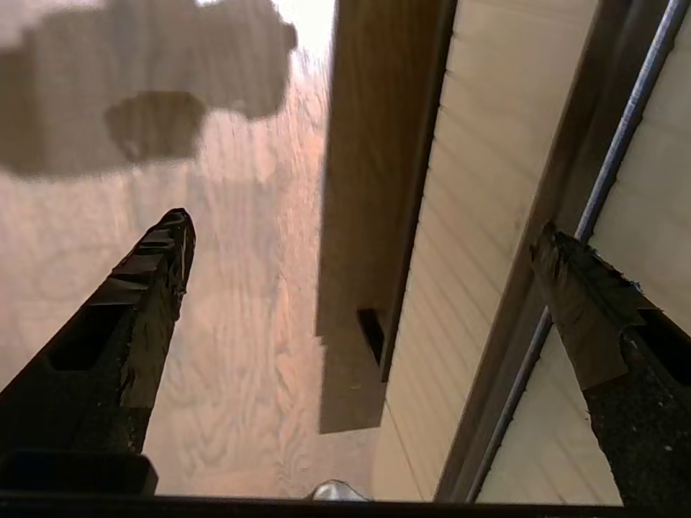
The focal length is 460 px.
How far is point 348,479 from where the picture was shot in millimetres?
729

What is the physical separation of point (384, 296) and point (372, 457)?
31.2cm

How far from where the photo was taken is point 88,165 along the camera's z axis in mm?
378

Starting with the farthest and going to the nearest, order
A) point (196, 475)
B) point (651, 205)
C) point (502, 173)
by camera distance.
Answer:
point (196, 475)
point (502, 173)
point (651, 205)

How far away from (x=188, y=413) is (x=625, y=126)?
55.6 cm

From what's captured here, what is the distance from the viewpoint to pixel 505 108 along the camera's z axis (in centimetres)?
22.6

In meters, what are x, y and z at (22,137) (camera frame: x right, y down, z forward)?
(-0.254, -0.095, 0.354)

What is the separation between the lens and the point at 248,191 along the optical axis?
0.426 meters

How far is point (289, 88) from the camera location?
0.384 metres

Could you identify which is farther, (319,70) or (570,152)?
(319,70)

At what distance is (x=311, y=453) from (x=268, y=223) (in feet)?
1.272

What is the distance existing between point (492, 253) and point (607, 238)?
84 mm

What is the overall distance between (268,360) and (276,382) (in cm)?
4.2

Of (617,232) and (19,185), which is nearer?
(617,232)

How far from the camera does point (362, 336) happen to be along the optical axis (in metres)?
0.564

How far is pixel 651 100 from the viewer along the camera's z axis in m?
0.142

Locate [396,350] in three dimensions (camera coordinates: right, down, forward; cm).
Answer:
(4.5, 8.0, 41.3)

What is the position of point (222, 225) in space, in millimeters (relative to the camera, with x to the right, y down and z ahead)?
(-117, -32, 438)

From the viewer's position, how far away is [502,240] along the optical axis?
0.773 feet

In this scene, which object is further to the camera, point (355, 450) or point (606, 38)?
point (355, 450)

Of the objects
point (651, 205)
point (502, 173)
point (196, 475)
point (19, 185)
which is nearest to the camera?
point (651, 205)

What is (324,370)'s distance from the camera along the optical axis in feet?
1.913

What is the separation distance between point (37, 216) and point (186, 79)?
178 mm
